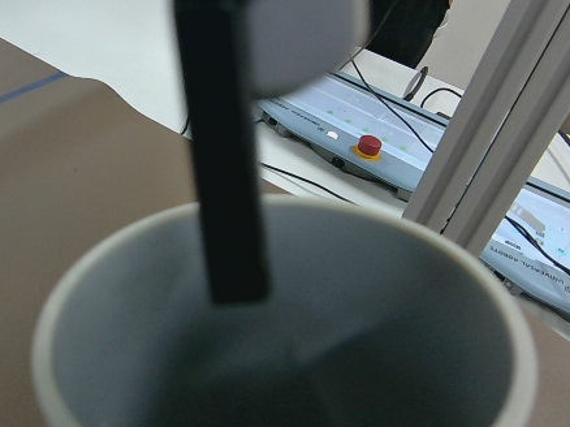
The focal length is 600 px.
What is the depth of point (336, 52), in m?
0.093
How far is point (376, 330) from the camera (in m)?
0.150
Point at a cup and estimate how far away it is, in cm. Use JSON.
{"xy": [388, 345], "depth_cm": 14.8}
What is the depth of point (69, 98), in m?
0.595
